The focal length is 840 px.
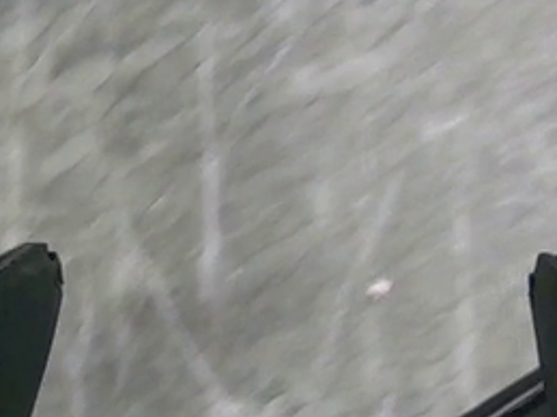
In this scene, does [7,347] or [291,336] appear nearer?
[7,347]

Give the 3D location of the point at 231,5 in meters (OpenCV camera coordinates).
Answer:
(-0.021, -0.090, 0.371)

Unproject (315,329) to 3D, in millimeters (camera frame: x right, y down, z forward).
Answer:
(17, 53, 374)

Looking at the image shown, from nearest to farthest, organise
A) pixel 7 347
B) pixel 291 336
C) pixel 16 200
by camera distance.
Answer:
1. pixel 7 347
2. pixel 16 200
3. pixel 291 336

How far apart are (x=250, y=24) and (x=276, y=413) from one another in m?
0.170

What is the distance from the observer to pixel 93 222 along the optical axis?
0.342 meters

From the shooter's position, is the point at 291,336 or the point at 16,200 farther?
the point at 291,336

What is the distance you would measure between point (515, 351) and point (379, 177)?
11.2 cm

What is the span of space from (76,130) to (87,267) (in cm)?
5.5

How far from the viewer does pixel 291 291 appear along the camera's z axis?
372 millimetres

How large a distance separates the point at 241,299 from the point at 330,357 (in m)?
0.049

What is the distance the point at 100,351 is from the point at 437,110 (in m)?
0.193

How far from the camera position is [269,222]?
0.370 meters

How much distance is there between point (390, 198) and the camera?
0.393 metres

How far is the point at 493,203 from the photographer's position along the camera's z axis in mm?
415

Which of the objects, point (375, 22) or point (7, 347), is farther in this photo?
point (375, 22)

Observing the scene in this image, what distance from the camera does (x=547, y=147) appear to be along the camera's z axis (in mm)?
429

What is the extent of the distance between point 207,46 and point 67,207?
0.300 feet

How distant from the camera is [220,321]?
35.9 centimetres

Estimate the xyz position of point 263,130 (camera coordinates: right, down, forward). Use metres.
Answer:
(-0.006, -0.035, 0.372)

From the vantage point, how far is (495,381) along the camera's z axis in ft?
1.336

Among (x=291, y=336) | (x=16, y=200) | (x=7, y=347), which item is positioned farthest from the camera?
(x=291, y=336)

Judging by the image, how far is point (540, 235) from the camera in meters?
0.424
